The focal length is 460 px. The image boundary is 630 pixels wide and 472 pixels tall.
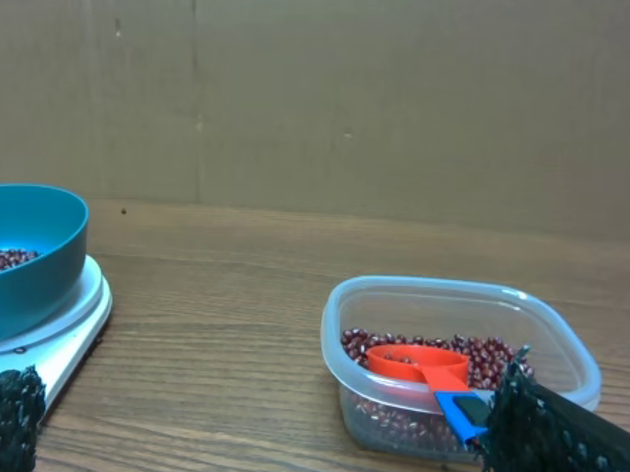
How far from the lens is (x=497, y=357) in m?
0.35

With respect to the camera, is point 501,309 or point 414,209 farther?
point 414,209

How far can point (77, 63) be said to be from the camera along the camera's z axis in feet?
1.83

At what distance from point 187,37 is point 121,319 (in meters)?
0.34

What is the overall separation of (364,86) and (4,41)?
0.46 metres

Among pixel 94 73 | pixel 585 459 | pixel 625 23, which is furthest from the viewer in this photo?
pixel 94 73

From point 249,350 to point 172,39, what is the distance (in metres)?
0.39

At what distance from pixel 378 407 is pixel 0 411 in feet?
0.74

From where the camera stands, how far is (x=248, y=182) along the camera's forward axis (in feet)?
2.03

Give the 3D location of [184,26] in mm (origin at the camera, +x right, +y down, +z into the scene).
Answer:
(-157, -251, 534)

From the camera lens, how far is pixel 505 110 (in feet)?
1.85

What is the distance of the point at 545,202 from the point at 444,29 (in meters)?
0.26

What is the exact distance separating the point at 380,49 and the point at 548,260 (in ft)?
1.03

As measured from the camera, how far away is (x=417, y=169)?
0.60 metres

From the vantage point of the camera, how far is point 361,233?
1.925 ft

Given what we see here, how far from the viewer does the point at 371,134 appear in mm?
583

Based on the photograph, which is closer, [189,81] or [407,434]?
[407,434]

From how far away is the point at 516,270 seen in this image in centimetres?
53.5

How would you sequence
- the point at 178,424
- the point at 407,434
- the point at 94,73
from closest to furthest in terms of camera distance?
the point at 407,434, the point at 178,424, the point at 94,73

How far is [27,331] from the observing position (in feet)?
1.03

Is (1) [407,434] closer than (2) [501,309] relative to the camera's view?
Yes

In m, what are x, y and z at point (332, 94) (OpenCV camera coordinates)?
(0.020, -0.172, 0.563)

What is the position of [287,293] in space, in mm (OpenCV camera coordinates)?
(-28, 56, 456)
